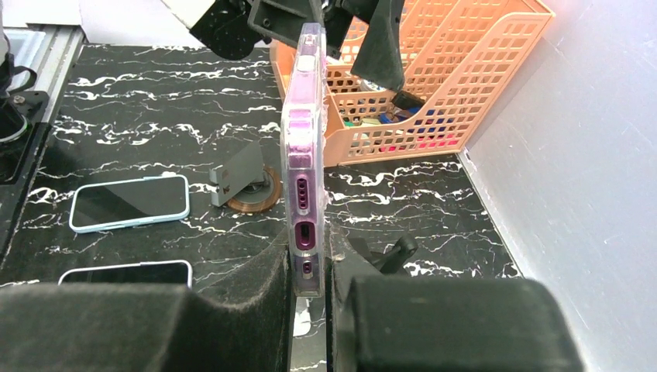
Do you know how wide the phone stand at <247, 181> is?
0.111 m

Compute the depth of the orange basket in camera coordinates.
0.537 m

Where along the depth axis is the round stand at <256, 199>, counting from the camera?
0.513 m

